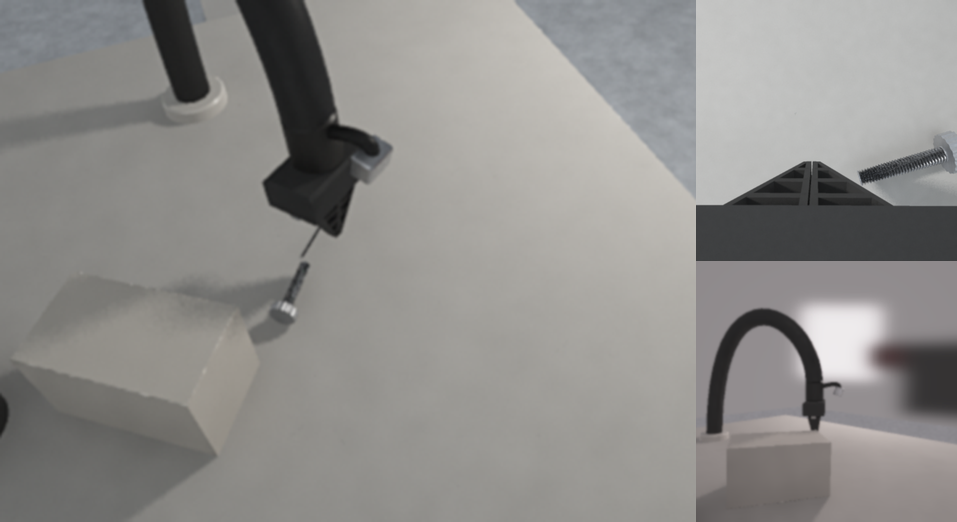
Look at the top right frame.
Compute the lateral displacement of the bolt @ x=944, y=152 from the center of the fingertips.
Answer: Looks like 9.0 centimeters to the right.
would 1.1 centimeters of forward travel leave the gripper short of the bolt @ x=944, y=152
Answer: Yes
